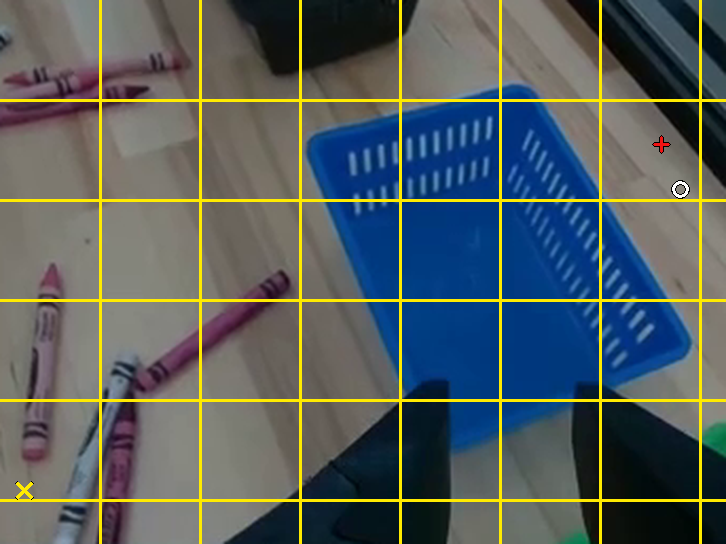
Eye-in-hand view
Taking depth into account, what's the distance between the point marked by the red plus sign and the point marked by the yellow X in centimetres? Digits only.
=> 36.0
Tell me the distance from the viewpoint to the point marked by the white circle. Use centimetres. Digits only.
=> 36.7
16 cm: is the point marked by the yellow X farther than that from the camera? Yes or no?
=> Yes
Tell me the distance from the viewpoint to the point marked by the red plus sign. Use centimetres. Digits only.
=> 38.5
